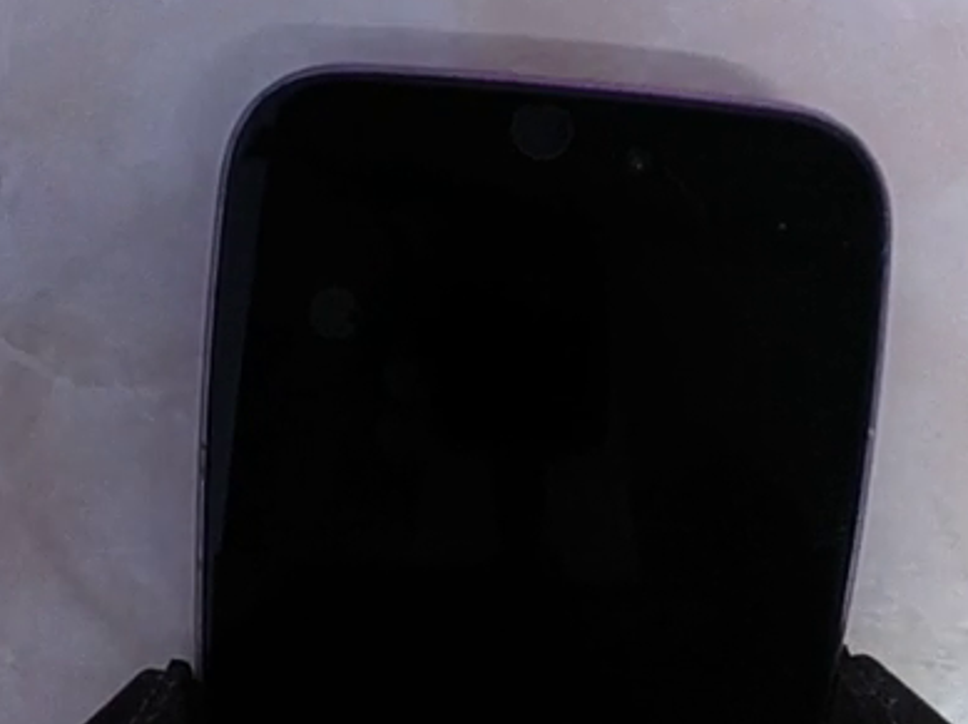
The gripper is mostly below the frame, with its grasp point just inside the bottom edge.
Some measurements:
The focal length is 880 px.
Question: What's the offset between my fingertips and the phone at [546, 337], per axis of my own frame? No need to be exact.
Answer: The move is 0 centimeters right, 4 centimeters up and 2 centimeters forward.

